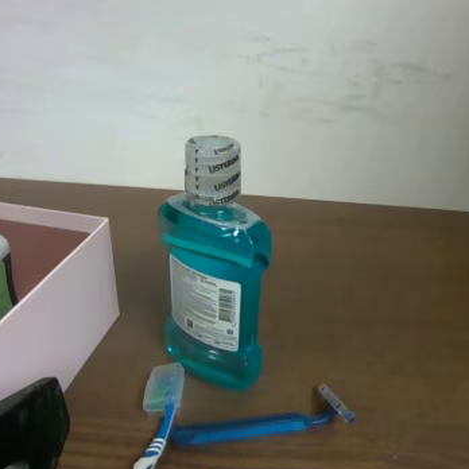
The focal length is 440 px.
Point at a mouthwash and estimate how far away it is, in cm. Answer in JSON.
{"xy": [216, 236], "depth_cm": 25.4}
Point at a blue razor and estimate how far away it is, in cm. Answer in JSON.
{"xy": [189, 435], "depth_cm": 26.9}
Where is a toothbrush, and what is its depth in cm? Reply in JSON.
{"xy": [165, 386], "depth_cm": 30.1}
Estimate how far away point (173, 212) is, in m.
0.264
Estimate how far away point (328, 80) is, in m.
0.556
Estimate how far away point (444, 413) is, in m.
0.316
